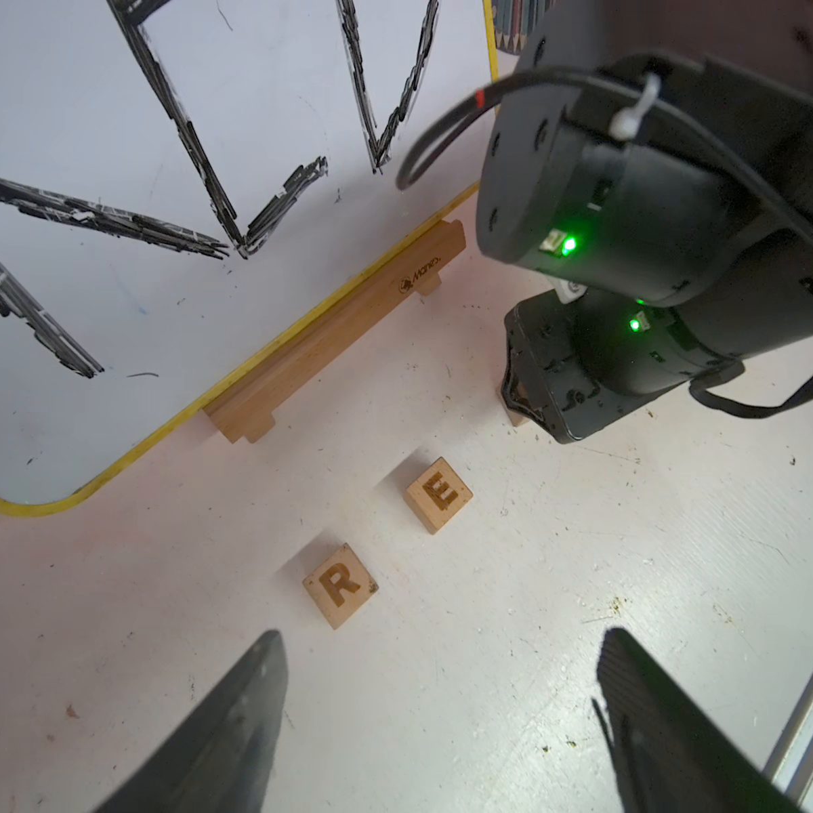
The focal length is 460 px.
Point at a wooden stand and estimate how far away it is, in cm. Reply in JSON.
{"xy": [245, 404], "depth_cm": 25.0}
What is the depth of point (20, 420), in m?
0.193
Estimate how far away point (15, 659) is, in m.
0.240
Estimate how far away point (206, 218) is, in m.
0.211
